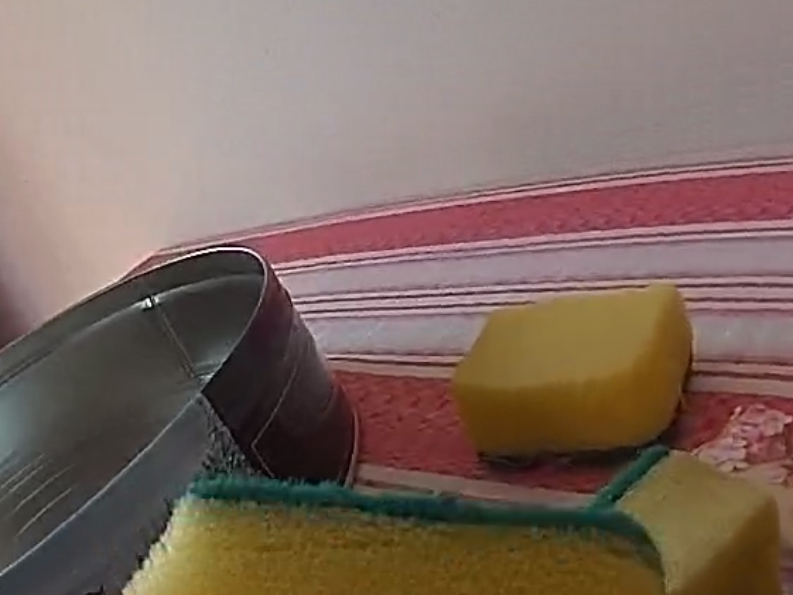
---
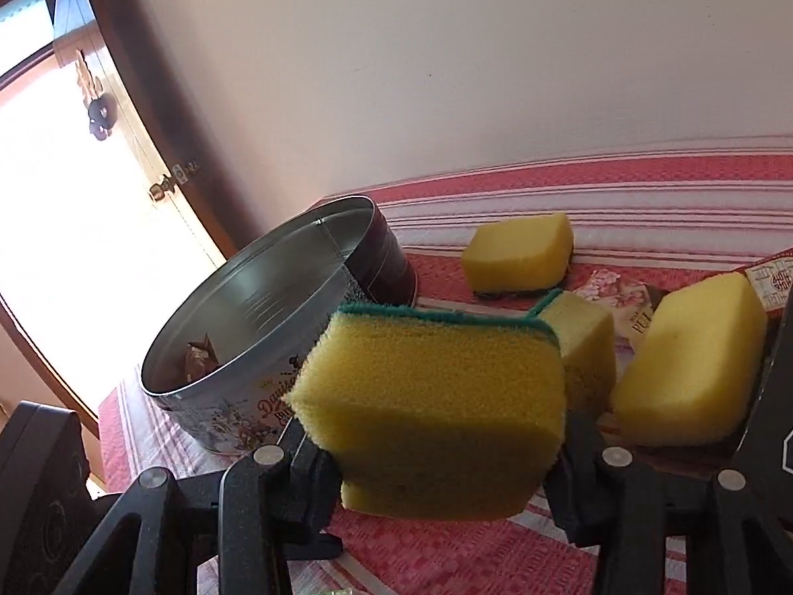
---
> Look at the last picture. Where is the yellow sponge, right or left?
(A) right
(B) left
A
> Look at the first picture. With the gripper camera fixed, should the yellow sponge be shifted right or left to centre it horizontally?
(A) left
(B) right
A
